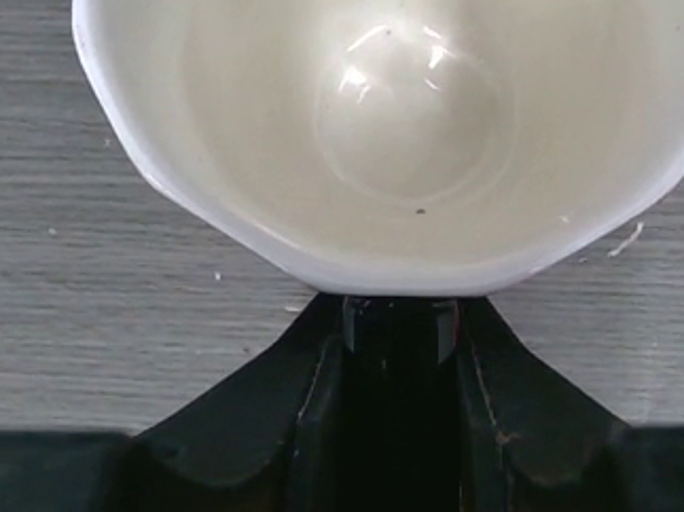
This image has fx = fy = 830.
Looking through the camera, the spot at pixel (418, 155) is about 5.6 in away.
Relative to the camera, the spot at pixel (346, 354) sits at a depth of 4.4 in.
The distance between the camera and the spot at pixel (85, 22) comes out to 3.9 in.
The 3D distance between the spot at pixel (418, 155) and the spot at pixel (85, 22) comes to 2.4 in.
